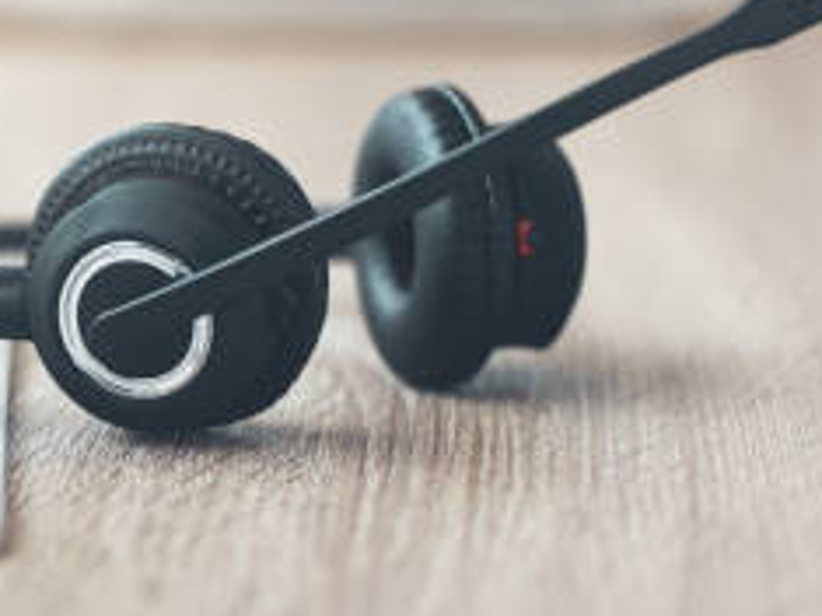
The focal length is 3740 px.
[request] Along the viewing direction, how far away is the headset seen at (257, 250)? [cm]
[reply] Somewhere near 64.4 centimeters.
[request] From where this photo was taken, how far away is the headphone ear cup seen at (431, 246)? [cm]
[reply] About 67.8 centimeters.
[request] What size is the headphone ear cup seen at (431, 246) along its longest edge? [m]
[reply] Approximately 0.054 meters.
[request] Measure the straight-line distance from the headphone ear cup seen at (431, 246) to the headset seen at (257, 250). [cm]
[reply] My estimate is 4.8 centimeters.
